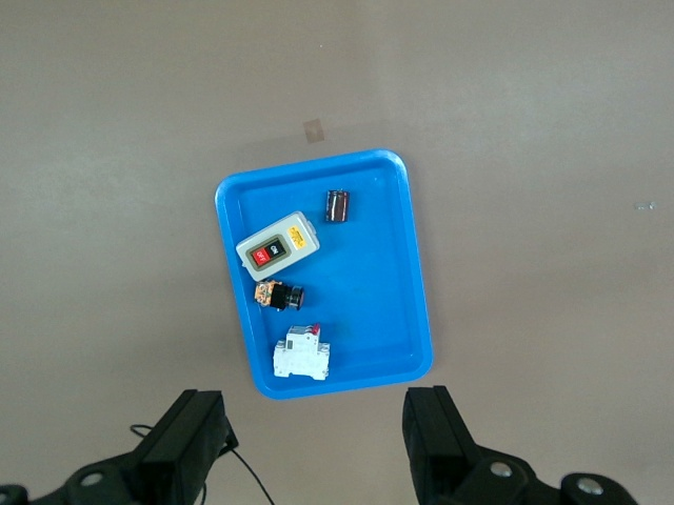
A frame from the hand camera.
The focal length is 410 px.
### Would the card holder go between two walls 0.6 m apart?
This photo doesn't show any card holder.

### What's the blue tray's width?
I'd say 0.263 m.

